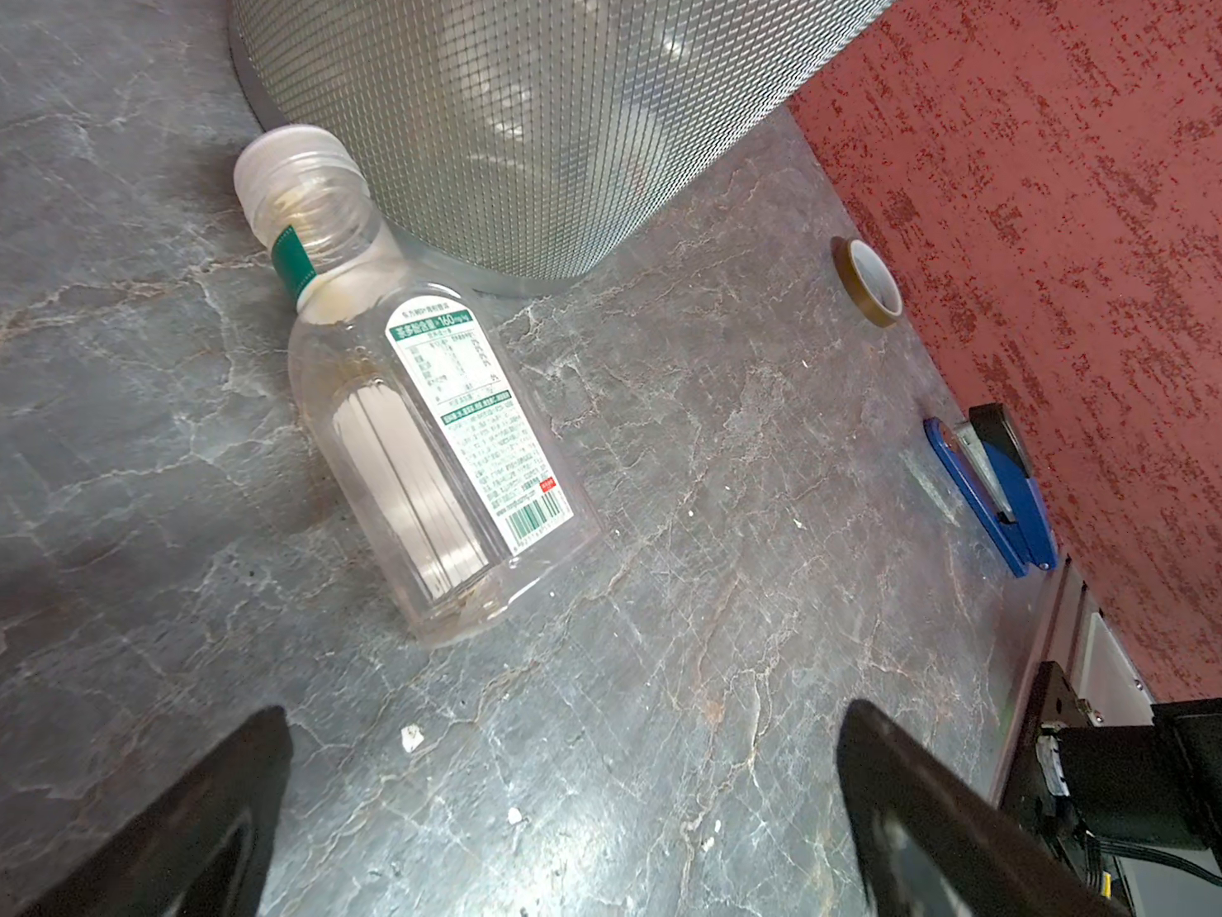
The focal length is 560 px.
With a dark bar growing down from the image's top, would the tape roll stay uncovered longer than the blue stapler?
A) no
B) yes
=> A
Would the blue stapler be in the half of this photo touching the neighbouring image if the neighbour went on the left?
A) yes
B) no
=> B
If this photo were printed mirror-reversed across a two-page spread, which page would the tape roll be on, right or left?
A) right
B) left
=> B
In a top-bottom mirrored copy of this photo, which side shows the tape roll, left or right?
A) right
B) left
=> A
